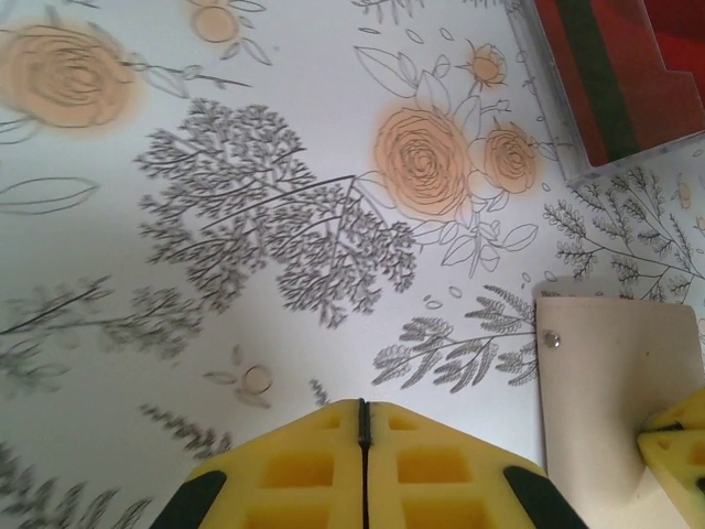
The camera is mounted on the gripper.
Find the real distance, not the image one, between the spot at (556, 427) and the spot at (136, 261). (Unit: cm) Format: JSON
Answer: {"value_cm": 14.7}
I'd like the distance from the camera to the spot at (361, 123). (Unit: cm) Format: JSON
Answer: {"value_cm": 14.1}
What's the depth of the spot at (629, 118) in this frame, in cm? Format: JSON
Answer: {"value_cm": 16.6}
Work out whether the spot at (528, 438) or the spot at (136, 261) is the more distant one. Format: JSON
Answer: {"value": "spot at (528, 438)"}
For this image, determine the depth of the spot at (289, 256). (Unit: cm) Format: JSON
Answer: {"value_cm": 12.4}
